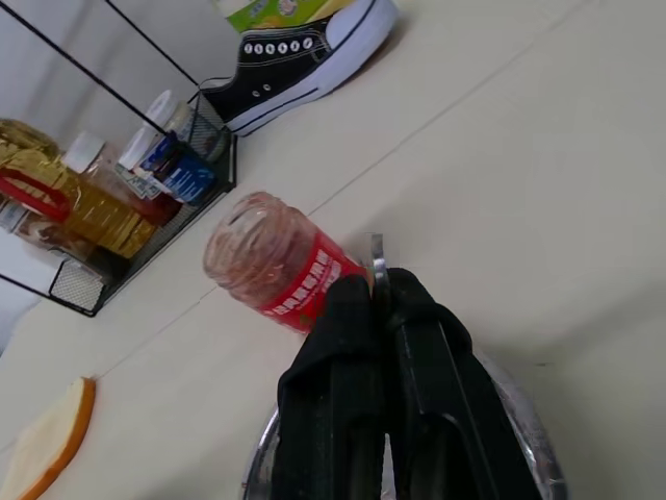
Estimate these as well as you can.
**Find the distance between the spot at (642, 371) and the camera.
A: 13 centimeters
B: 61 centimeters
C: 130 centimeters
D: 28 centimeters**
A: 13 centimeters

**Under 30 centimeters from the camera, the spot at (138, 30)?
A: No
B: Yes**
A: No

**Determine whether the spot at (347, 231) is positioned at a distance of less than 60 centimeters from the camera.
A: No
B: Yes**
B: Yes

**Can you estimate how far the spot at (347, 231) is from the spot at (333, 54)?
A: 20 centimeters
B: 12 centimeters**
A: 20 centimeters

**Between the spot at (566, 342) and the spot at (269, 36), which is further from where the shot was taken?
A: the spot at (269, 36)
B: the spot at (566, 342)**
A: the spot at (269, 36)

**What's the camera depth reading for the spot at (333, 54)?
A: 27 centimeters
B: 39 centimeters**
B: 39 centimeters

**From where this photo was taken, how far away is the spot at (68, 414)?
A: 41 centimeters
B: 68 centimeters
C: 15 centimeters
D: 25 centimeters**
A: 41 centimeters

